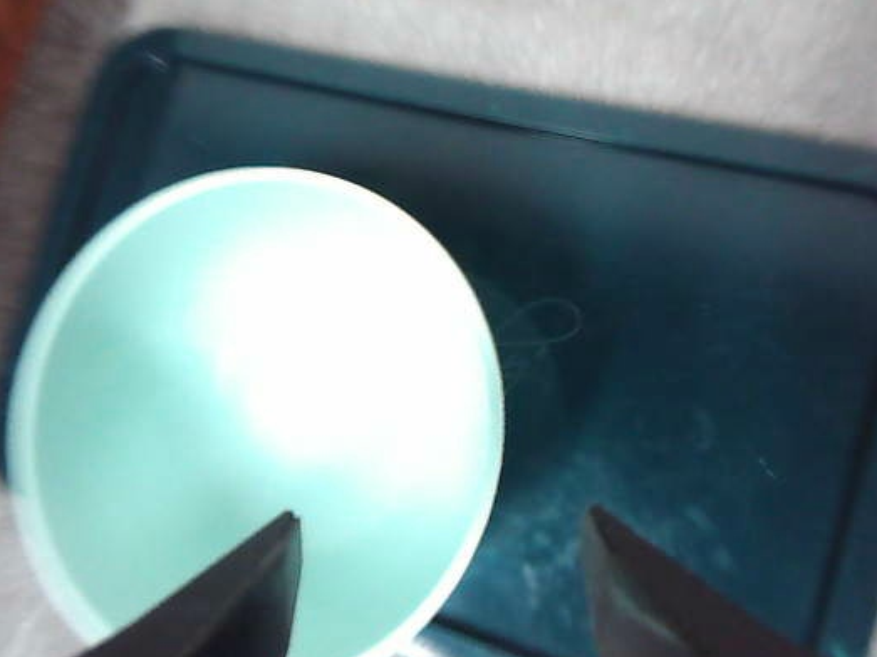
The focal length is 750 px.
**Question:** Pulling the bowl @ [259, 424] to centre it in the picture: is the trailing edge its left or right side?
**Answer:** Left

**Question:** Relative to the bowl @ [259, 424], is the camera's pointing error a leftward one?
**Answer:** No

